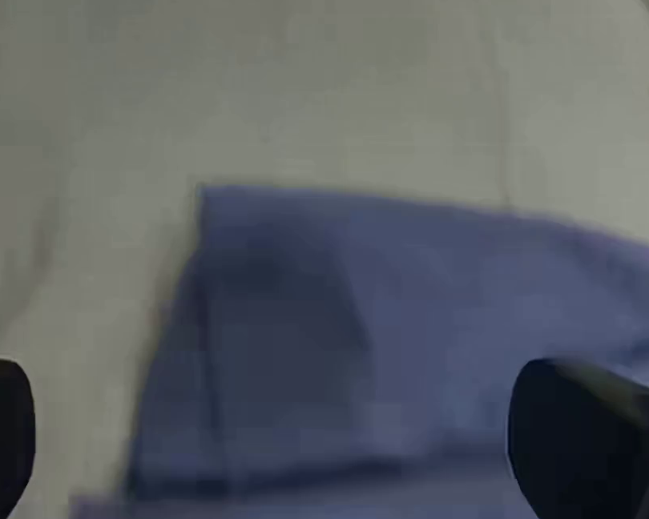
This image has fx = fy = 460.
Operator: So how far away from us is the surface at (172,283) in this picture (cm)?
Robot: 14.7 cm.
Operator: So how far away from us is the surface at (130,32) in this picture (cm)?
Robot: 17.0 cm.
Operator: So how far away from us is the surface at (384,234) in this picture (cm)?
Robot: 17.1 cm.
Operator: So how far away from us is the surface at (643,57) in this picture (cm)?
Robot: 27.6 cm.
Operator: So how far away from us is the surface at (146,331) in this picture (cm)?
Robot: 14.0 cm.
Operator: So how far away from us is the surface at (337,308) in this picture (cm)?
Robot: 15.8 cm.
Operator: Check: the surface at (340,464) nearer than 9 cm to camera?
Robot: No.
